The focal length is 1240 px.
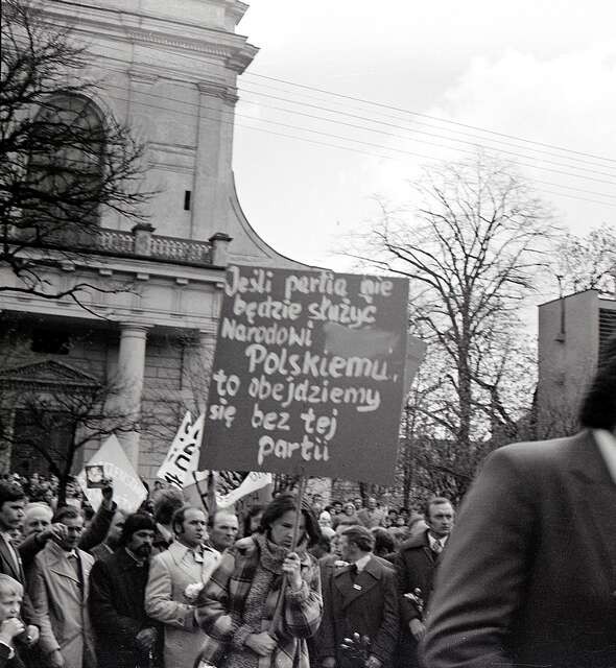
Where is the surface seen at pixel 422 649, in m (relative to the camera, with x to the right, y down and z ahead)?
(0.18, 0.50, 1.97)

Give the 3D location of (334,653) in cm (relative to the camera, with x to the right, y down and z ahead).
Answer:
(20, 237, 917)

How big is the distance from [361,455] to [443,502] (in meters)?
1.64

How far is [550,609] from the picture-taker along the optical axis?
188 cm

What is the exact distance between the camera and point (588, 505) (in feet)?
6.24

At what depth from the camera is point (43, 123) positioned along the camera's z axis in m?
16.1

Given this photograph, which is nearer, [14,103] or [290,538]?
[290,538]

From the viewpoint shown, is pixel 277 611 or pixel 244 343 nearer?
pixel 277 611

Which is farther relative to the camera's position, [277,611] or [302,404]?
[302,404]

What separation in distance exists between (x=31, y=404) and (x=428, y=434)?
443 inches

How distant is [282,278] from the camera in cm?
812

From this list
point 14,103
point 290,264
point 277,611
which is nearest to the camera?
point 277,611

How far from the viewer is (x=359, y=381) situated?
779 cm

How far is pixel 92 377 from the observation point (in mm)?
40250

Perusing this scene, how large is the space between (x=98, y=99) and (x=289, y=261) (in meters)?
8.47

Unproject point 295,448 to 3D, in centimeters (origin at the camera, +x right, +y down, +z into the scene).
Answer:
(-7, 71, 770)

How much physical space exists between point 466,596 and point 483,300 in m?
33.1

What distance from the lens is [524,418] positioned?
27.5 meters

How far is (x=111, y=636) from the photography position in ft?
27.8

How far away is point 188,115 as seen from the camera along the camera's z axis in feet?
143

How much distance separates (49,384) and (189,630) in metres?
31.6

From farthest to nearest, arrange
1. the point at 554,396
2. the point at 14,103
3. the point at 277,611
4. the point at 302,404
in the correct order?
the point at 554,396 > the point at 14,103 > the point at 302,404 > the point at 277,611

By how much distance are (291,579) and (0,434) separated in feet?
43.2
